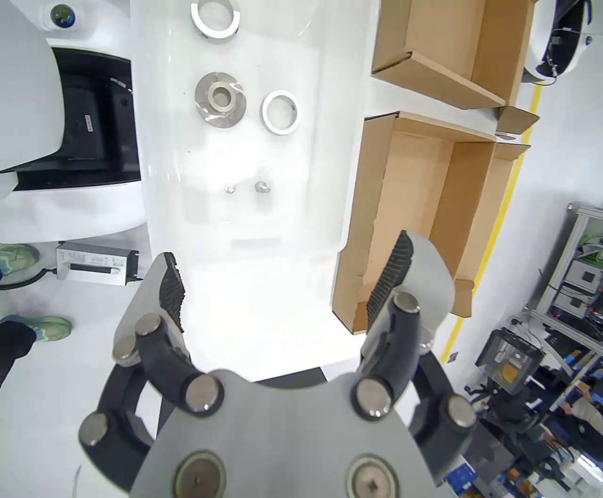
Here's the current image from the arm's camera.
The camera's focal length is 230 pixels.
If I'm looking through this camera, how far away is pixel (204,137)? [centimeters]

26.2 centimeters

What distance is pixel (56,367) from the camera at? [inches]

38.1 inches

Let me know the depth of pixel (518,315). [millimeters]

2282 millimeters

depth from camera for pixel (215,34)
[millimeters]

220 millimeters

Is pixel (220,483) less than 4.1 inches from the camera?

yes

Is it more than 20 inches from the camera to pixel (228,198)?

no

